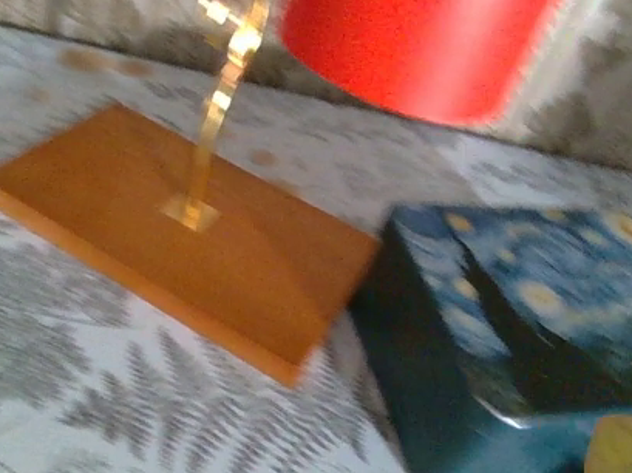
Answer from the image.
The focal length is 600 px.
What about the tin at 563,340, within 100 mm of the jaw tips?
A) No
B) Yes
A
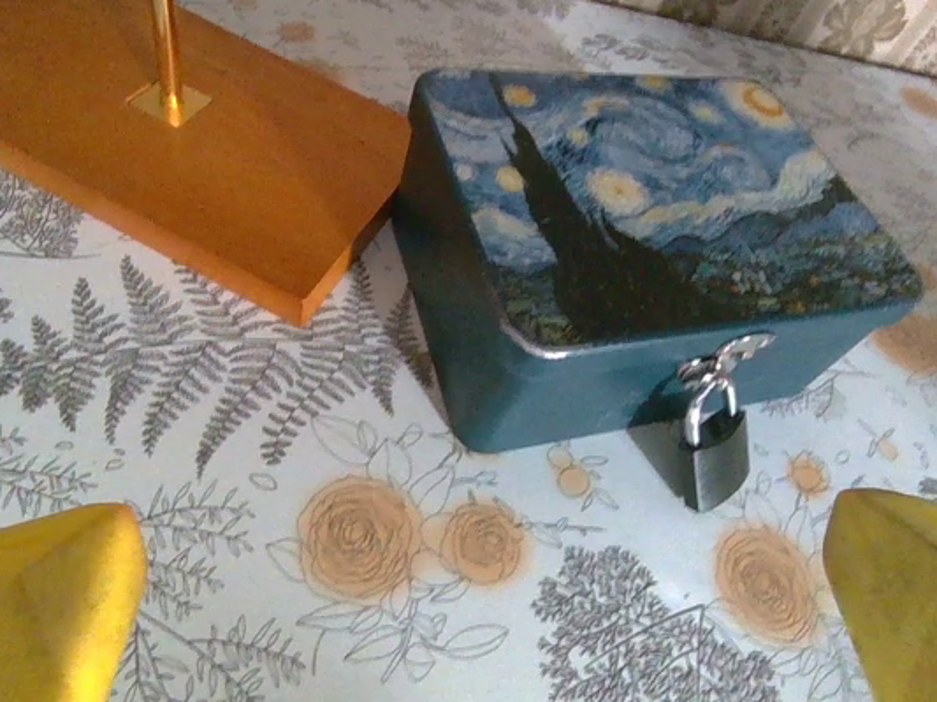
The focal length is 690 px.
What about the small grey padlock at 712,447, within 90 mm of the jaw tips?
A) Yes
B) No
B
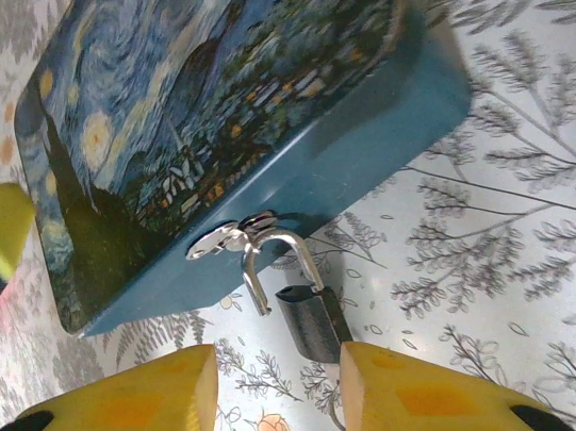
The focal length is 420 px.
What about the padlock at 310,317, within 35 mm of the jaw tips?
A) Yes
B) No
B
